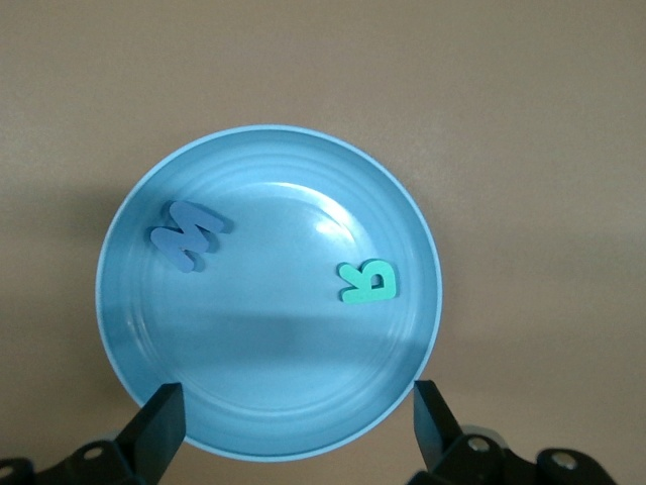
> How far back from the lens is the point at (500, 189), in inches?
10.0
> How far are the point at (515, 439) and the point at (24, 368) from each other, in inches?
12.9
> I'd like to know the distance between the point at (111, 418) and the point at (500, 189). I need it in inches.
11.5
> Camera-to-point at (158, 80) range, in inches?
9.0
